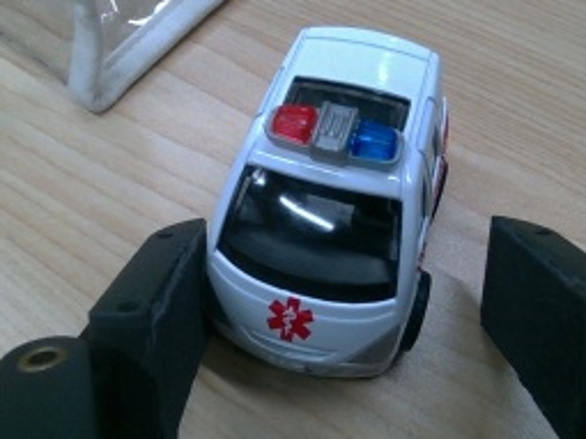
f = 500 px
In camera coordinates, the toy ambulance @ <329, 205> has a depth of 78 mm.
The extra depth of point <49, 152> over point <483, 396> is 33 mm.
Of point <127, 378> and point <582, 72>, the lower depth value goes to point <127, 378>.
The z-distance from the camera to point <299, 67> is 87 mm.
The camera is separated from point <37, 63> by 149 mm.
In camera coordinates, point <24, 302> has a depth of 112 mm.
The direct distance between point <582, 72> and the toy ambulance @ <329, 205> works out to 107 mm.
